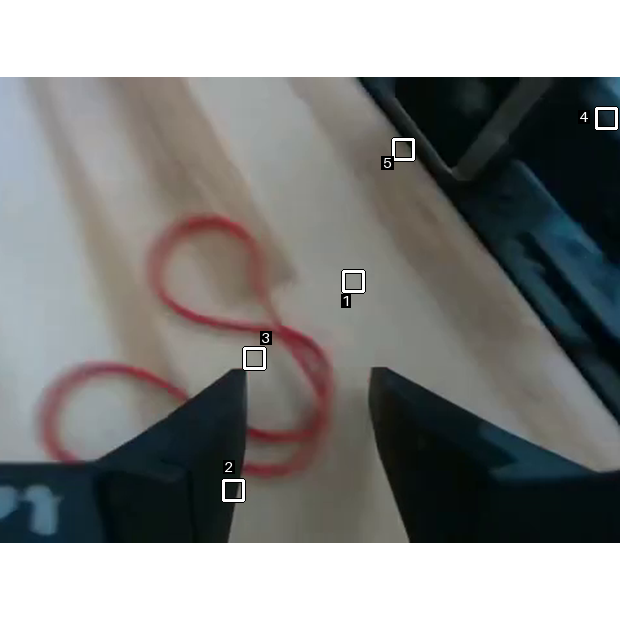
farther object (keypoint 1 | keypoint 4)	Keypoint 1.
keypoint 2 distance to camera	8.3 cm.
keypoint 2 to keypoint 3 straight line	3.9 cm.
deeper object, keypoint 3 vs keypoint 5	Keypoint 5.
